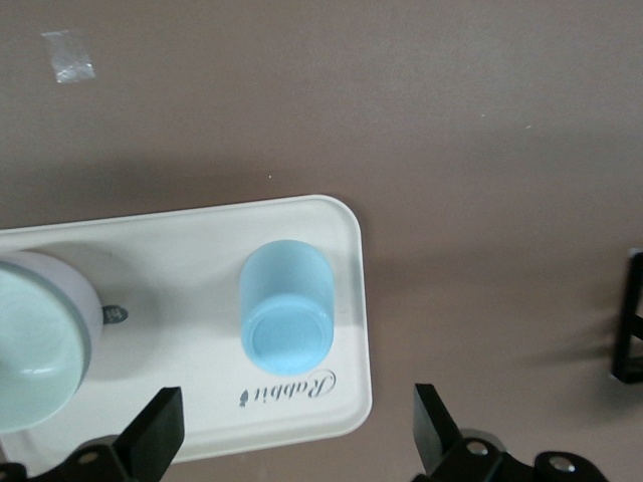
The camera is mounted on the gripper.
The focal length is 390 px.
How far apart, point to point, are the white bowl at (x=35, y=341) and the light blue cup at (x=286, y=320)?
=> 202 mm.
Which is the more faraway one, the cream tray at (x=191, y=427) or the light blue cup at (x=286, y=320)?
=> The cream tray.
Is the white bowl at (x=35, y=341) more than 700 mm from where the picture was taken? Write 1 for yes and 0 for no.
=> 0
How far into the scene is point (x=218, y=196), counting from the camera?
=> 288 mm.
